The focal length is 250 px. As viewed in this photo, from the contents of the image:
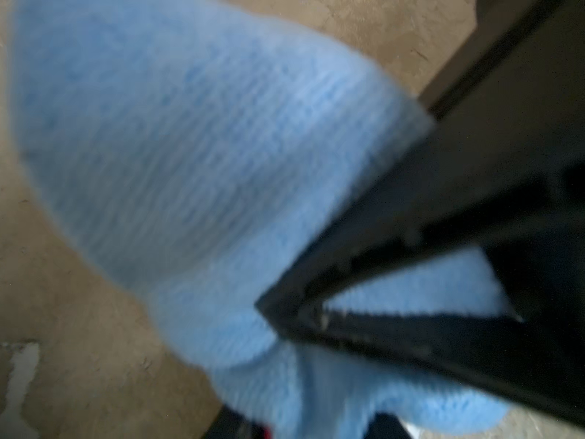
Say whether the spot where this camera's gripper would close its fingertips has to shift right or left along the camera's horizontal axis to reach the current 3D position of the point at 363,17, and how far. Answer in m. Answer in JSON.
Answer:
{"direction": "right", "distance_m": 0.041}

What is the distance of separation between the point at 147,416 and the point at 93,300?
4.5cm

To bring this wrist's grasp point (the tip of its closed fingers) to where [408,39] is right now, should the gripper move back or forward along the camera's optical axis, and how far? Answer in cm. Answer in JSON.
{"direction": "forward", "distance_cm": 6.4}

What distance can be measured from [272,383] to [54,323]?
0.303ft

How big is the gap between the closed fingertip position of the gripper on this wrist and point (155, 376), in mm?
58

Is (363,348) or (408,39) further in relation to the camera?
(408,39)

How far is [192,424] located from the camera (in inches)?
3.70

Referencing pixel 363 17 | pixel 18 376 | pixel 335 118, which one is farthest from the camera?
pixel 363 17

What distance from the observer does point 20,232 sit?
0.342 feet

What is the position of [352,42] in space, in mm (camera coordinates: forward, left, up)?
(152, -38, 105)

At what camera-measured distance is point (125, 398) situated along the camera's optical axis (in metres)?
0.094

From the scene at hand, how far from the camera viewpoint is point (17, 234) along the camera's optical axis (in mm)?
104

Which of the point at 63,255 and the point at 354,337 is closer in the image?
the point at 354,337

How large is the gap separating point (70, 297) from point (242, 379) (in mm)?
83

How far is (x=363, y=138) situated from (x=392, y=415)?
0.062m

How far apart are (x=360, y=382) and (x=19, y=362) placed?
119 millimetres

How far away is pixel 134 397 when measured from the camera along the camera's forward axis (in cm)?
9.4

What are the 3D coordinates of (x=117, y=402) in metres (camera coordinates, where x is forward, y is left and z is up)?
(0.093, 0.063, -0.062)

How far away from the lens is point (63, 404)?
92 mm

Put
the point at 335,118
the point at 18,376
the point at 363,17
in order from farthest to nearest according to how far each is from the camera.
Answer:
the point at 363,17 > the point at 18,376 > the point at 335,118

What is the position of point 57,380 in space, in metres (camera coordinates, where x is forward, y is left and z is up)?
(0.093, 0.083, -0.053)

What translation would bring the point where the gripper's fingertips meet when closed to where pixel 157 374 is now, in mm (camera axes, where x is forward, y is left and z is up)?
(1, 57, -6)

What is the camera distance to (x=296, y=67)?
4.3 cm

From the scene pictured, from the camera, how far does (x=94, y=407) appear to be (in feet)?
0.303

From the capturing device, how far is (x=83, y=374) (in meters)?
0.095

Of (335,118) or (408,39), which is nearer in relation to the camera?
(335,118)
